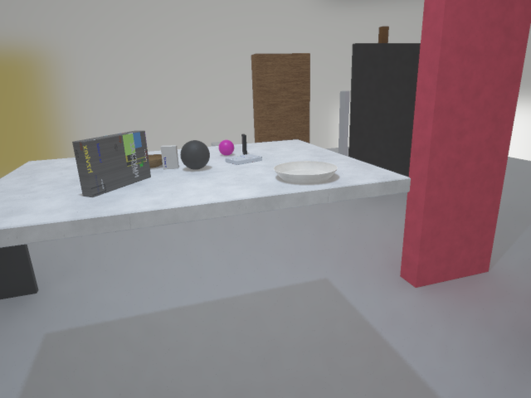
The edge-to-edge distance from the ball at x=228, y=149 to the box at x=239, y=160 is 54 millimeters.
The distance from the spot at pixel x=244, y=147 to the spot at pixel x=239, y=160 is 117 millimeters.
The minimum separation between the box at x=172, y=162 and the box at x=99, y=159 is 71 millimeters.
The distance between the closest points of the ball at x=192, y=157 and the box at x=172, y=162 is 14 millimeters.
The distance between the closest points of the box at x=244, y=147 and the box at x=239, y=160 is 38 millimeters.
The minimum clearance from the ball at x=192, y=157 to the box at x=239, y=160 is 60 millimeters.
